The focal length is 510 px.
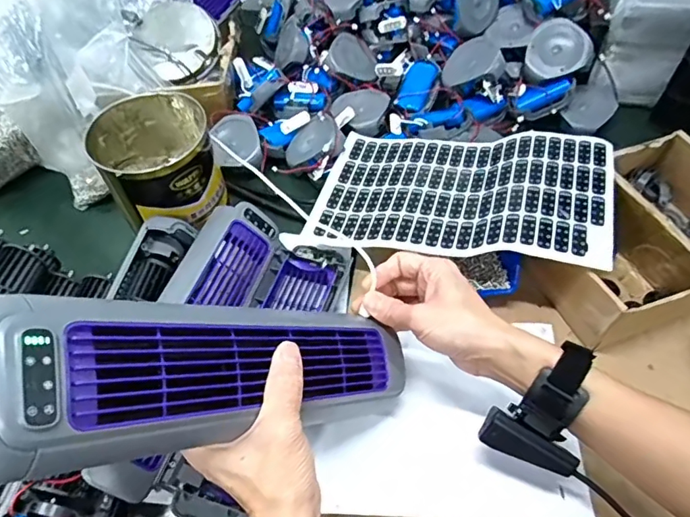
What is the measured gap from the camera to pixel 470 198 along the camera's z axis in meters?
0.538

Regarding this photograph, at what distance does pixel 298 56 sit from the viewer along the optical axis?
704 millimetres

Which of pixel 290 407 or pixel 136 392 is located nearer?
pixel 136 392

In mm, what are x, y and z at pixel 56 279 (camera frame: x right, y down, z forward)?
(-287, 22, 497)

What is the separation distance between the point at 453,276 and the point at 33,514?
35.9cm

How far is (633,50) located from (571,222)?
0.332m

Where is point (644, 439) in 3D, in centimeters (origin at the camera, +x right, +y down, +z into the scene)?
(19.8, 12.1, 33.2)

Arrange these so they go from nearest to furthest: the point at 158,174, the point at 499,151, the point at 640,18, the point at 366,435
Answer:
the point at 366,435 < the point at 158,174 < the point at 499,151 < the point at 640,18

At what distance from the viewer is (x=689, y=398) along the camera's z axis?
45.5cm

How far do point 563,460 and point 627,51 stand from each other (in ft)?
1.779

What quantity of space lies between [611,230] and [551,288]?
0.237 feet

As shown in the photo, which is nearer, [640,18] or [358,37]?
[640,18]

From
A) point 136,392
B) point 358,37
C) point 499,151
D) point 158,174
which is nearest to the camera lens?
point 136,392

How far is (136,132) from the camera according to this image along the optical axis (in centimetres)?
56.7

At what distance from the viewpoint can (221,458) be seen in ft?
0.983

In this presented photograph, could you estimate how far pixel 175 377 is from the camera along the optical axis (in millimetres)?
263

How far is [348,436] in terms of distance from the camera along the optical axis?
0.425 m

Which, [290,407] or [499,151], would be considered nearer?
[290,407]

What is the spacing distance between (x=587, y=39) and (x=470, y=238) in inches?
13.28

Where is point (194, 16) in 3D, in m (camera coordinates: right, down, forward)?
(-0.200, -0.315, 0.704)

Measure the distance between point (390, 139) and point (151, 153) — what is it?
0.280 metres

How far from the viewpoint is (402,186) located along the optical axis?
0.563 meters

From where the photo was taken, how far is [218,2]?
0.733 m
